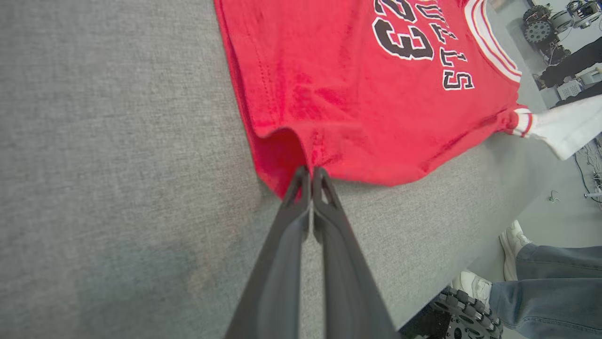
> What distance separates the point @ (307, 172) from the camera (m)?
0.102
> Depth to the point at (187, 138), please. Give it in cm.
11.1
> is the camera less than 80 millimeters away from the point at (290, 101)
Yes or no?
No.
